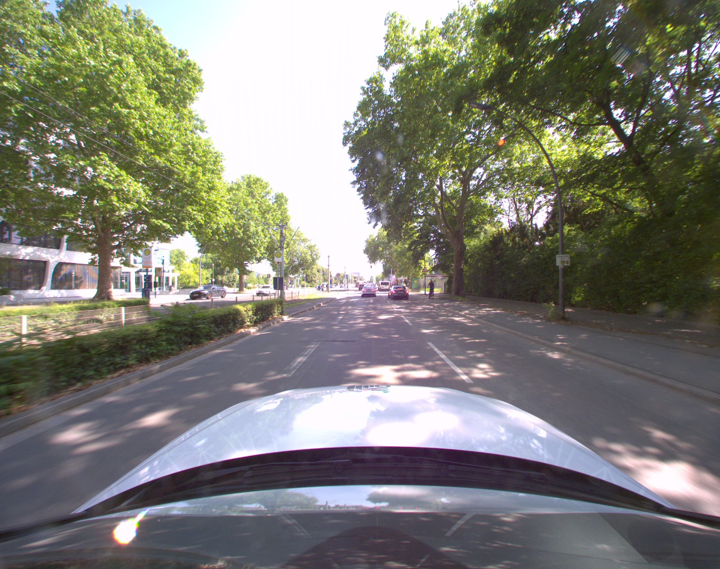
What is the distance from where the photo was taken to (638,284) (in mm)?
10549

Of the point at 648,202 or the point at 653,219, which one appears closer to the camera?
the point at 648,202

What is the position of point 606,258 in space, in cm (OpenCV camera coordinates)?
(1044, -102, 1165)

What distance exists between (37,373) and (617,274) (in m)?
16.9

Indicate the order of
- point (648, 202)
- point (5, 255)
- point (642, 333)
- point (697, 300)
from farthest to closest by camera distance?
point (5, 255) > point (648, 202) > point (697, 300) > point (642, 333)

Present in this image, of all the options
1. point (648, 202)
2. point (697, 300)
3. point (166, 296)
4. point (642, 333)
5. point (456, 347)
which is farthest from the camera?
point (166, 296)

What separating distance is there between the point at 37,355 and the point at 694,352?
441 inches

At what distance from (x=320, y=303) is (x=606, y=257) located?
57.2 feet

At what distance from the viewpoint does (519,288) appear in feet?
62.0

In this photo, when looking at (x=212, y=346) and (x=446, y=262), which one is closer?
(x=212, y=346)

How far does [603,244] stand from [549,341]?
778cm

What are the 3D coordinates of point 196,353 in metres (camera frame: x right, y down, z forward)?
(-3.91, 1.62, 6.25)

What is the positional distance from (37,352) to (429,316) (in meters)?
12.1

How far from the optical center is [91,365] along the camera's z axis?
4346 millimetres

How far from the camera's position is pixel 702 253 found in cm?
830

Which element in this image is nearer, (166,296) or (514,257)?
(514,257)

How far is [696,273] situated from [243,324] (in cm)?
1508

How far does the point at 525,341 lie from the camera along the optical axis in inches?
295

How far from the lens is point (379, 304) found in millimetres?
20938

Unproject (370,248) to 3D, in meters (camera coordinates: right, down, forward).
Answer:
(1.43, -8.51, 67.09)

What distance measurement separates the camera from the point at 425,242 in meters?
37.6

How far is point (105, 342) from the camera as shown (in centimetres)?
460

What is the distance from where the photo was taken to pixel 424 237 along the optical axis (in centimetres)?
3520
